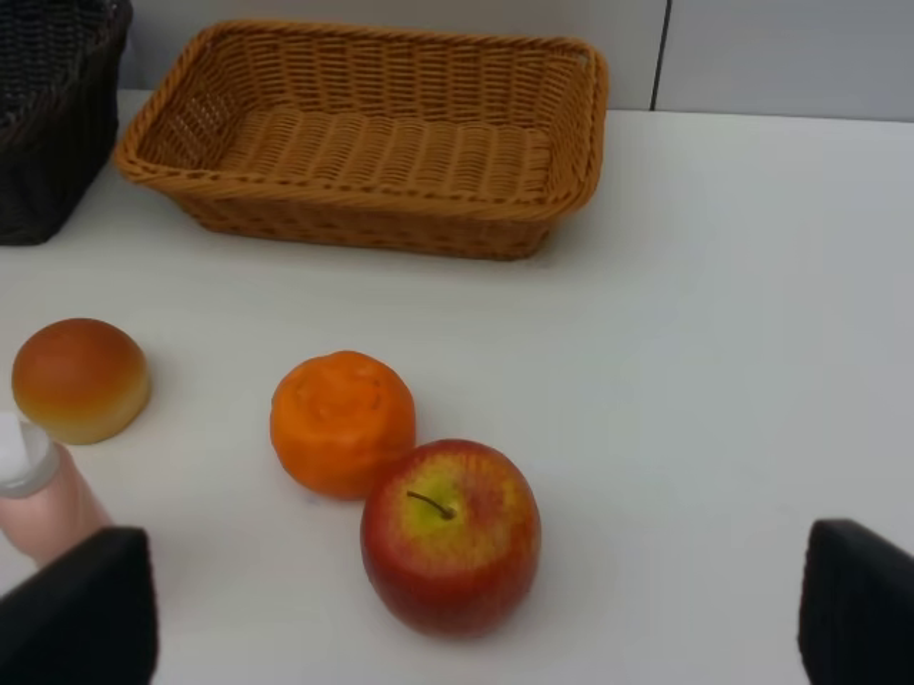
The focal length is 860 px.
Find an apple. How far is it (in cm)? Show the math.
Position in the image: (450, 535)
Opposite edges: (450, 440), (450, 635)
Size in the image = 635 − 440 = 195 px
Actual size ≈ 8.0 cm
Depth = focal length × actual size ÷ size in the image = 860 × 8.0 ÷ 195 = 35.3 cm
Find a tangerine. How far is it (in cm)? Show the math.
Position in the image: (342, 421)
Opposite edges: (289, 473), (390, 369)
Size in the image = √((390 − 289)² + (473 − 369)²) = 145 px
Actual size ≈ 6.9 cm
Depth = focal length × actual size ÷ size in the image = 860 × 6.9 ÷ 145 = 40.9 cm
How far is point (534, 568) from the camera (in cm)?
36.1
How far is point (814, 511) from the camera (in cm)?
42.5
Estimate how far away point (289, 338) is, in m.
0.509
